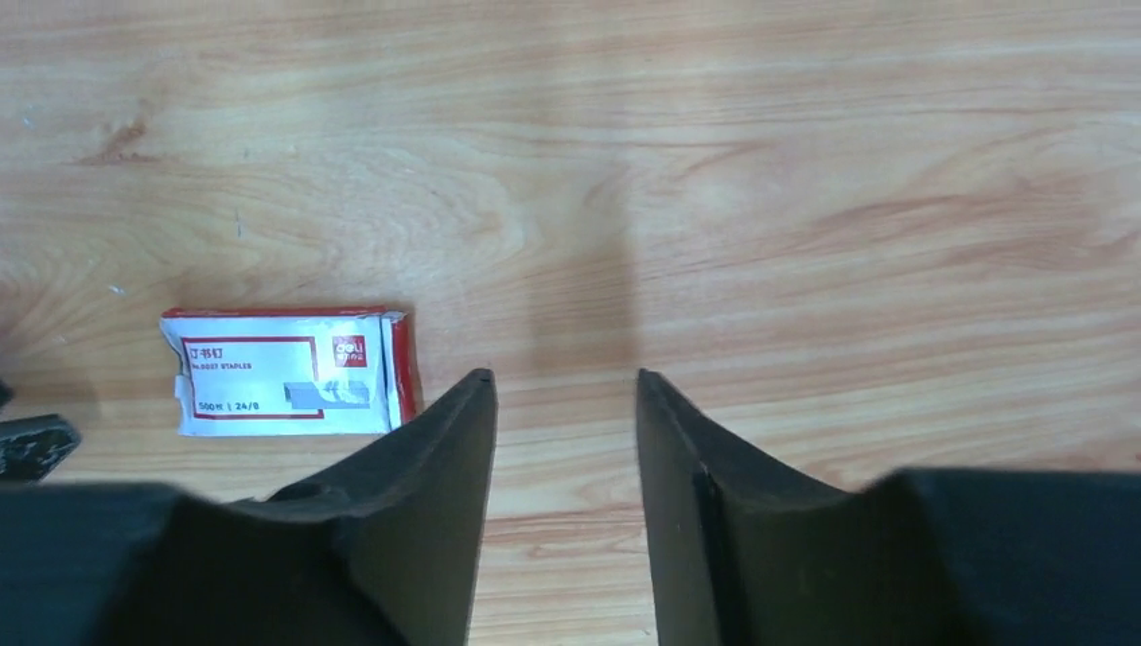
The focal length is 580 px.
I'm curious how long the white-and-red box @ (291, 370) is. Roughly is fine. 7 cm
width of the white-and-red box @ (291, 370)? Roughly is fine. 4 cm
